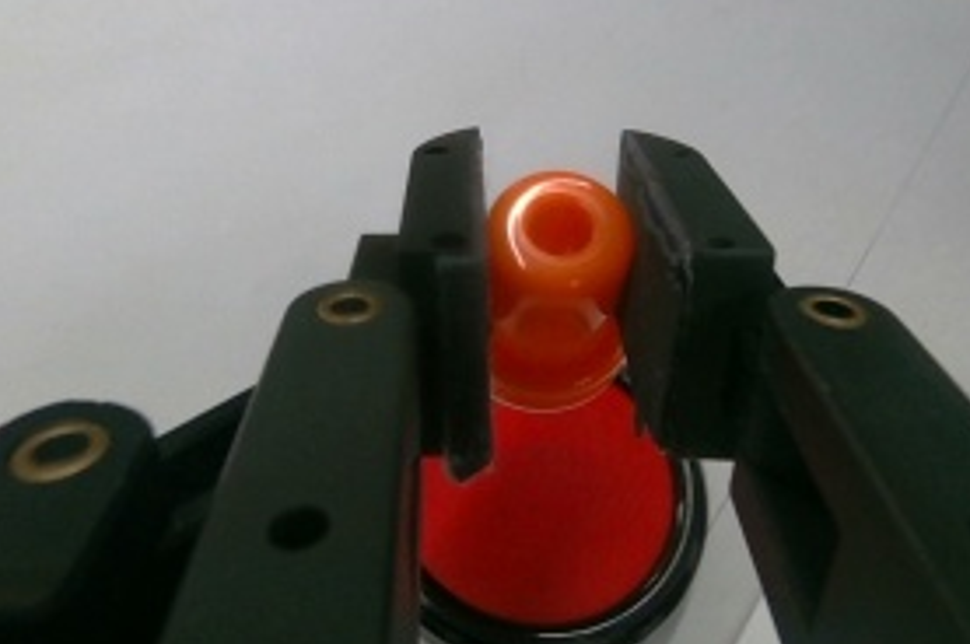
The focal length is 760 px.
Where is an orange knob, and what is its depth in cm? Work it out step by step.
Location: (555, 225)
Edge pixels: (560, 173), (560, 407)
Size in the image = 407 − 173 = 234 px
Actual size ≈ 3.2 cm
Distance from the camera = focal length × actual size / size in the image = 760 × 3.2 / 234 = 10.4 cm
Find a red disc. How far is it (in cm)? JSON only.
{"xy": [544, 537], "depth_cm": 14.1}
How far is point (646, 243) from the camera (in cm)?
9.4
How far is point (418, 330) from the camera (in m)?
0.080
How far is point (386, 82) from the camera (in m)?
0.237
